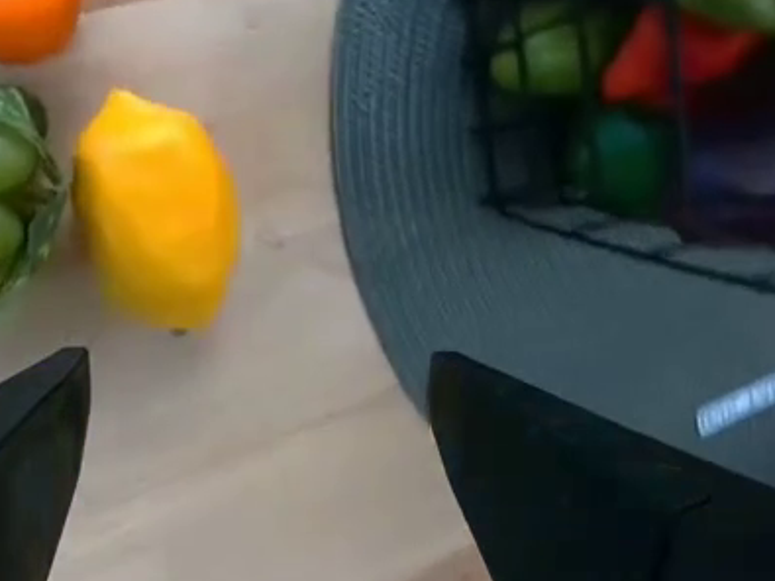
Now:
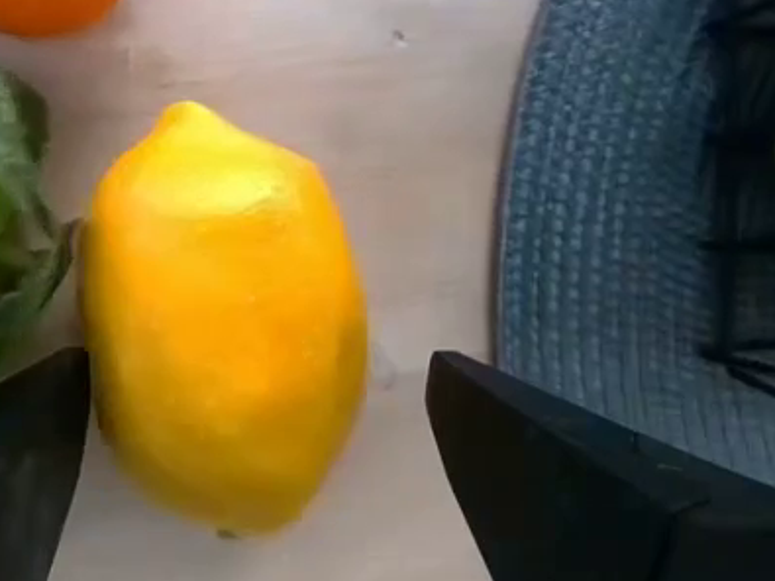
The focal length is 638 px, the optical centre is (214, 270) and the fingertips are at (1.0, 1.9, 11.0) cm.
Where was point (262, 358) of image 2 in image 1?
[180, 215]
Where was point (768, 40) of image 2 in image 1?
out of view
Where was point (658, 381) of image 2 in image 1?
[455, 224]
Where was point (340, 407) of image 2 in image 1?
[228, 238]
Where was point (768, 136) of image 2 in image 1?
[489, 56]
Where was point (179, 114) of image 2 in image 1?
[115, 98]
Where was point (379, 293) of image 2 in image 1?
[261, 188]
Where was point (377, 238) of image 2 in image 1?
[256, 155]
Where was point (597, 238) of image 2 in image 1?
[400, 138]
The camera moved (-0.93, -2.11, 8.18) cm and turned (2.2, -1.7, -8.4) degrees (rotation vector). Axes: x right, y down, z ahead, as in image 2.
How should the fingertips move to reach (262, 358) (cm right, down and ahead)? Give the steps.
In image 1: (180, 215)
Lens distortion: small
Without the rotation = (180, 215) rotated by (-2.2, 1.7, 8.4) degrees = (206, 237)
Parallax in y = 237 - 358 = -121 px
Pixels from centre = 237 - 270 = -33 px
Depth = (focal length * move down - pixels from centre * move ahead) / parallax = (638 * (-2.11) - (-33) * 8.18) / (-121) = (-1346.18 - (-269.94)) / (-121) = -1076.24 / (-121) = 8.9 cm
Right of the camera = (x - centre x) * depth / focal length = (262 - 214) * 8.9 / 638 = 0.7 cm
Down from the camera = (y - centre y) * depth / focal length = (358 - 270) * 8.9 / 638 = 1.2 cm
Offset = (right, down, depth) - fingertips = (0.7, 1.2, 8.9) - (1.0, 1.9, 11.0) = (-0.3, -0.7, -2.1) cm
Is that point where the fingertips would close? maybe
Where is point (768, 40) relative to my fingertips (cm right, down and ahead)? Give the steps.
In image 1: out of view, so can't triangulate
Depth by eye: about 14.3 cm
Right of the camera: about 12.6 cm
Down from the camera: about -5.2 cm
Offset = (right, down, depth) - fingertips = (12.6, -5.2, 14.3) - (1.0, 1.9, 11.0) = (11.6, -7.1, 3.3) cm
Is that point where the fingertips would close? no
